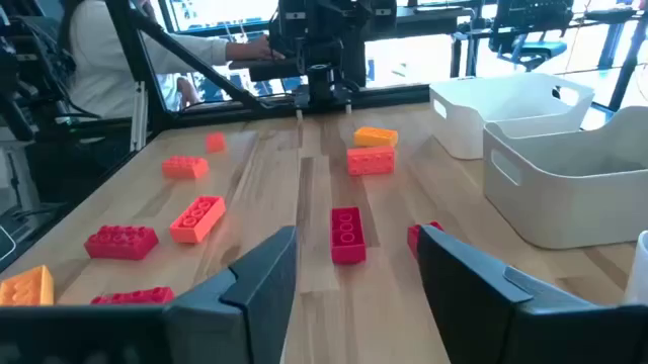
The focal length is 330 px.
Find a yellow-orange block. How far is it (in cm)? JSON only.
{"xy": [370, 137], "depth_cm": 50.0}
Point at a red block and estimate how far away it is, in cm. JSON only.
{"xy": [119, 242], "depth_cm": 34.2}
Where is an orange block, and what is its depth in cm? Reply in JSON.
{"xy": [27, 288], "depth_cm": 28.7}
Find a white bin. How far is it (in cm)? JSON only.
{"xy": [565, 178], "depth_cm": 25.6}
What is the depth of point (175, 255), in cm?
34.3
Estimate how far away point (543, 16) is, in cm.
217.8
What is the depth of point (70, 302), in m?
0.298
